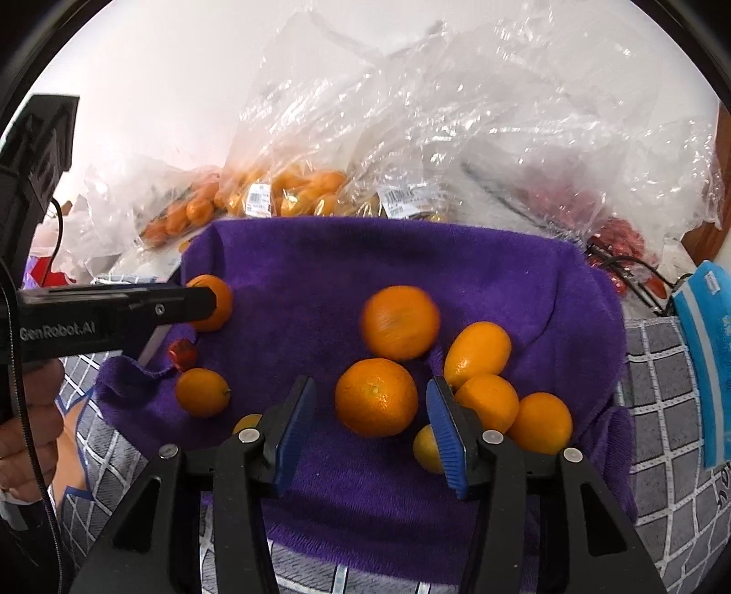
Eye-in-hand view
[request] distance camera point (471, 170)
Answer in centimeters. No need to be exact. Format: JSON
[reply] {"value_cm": 19}
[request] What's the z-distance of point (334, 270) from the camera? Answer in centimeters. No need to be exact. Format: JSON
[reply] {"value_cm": 22}
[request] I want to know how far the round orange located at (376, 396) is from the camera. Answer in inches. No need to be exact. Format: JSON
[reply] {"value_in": 4}
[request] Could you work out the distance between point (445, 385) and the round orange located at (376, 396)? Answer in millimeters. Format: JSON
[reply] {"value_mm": 28}
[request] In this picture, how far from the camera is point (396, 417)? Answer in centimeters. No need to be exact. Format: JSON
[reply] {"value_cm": 11}
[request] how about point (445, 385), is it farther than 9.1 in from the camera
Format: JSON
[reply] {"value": false}
